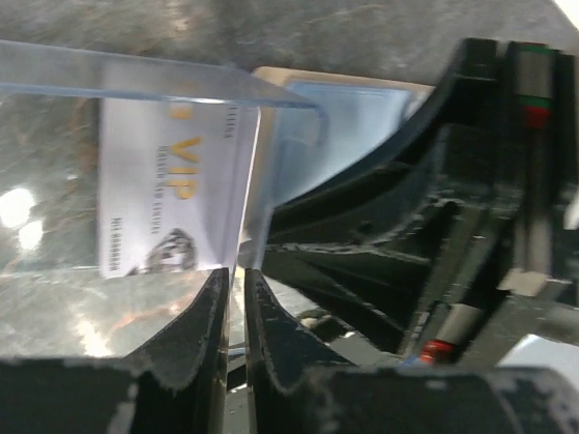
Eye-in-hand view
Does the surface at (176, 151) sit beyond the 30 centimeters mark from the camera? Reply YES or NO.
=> NO
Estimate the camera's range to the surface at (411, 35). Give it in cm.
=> 21.5 centimeters
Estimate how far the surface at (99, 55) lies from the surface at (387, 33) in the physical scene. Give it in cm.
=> 12.6 centimeters
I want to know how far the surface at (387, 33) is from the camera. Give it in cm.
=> 20.8 centimeters
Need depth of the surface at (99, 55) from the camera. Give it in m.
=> 0.154 meters
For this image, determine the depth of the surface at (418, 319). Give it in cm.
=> 14.9 centimeters
